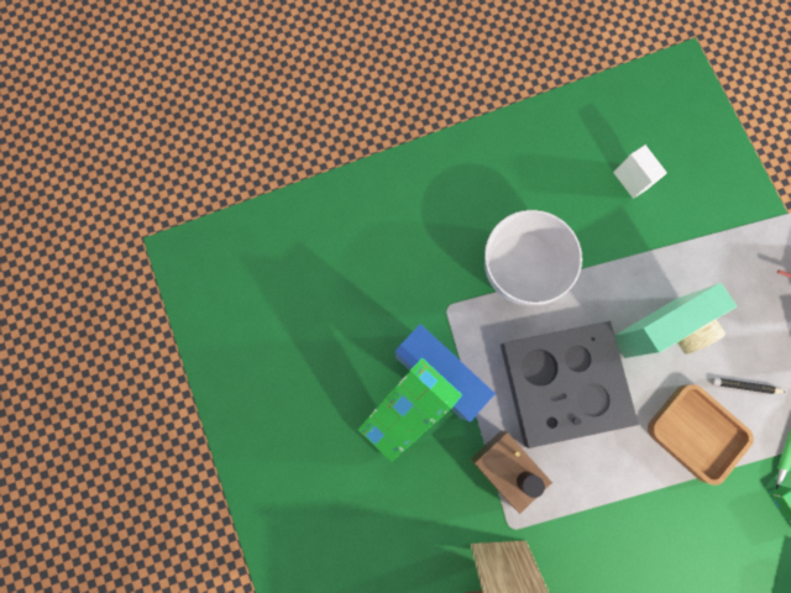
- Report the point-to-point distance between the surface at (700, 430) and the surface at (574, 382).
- 0.161 meters
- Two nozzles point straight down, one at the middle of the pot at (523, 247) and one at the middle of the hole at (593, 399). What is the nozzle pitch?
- 0.175 meters
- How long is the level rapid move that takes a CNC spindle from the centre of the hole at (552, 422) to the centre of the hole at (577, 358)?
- 0.080 meters
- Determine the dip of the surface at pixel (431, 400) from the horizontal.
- 53 deg
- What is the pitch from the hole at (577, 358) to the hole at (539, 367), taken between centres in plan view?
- 0.046 meters
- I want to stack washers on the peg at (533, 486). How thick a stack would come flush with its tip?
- 0.034 meters
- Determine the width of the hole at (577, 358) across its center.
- 0.031 meters
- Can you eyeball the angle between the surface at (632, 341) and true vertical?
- 0 deg
